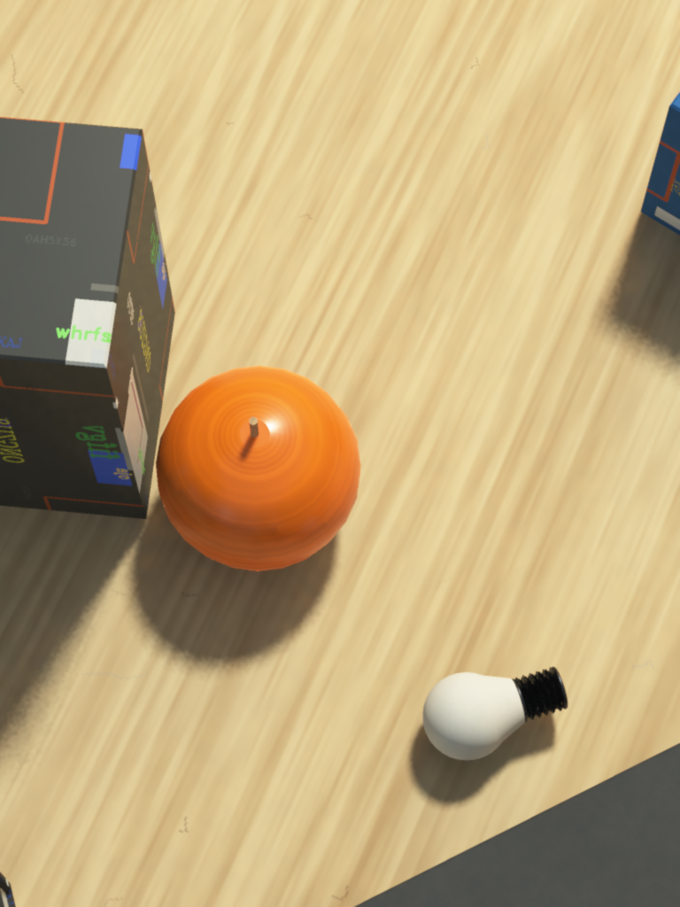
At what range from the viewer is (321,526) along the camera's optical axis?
645mm

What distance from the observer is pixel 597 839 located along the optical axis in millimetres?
628

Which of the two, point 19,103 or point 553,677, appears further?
point 19,103

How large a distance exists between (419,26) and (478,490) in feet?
0.568

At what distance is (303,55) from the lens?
749 mm

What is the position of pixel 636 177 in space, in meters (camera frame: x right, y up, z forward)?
(0.100, 0.093, 0.731)

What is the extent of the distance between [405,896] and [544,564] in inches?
4.68

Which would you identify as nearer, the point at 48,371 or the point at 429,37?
the point at 48,371

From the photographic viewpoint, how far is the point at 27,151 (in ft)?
1.956

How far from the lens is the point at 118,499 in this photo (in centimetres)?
67.1

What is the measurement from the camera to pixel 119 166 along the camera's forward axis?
594 millimetres

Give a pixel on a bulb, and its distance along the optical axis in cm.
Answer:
[487,709], 63.9 cm

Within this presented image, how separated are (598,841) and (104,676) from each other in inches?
6.30

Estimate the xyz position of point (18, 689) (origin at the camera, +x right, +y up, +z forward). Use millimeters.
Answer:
(-100, -73, 667)

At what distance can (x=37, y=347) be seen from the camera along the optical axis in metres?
0.575

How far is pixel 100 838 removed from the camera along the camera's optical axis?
65.1 centimetres

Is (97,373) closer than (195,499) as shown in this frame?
Yes

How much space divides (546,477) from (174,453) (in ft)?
0.411
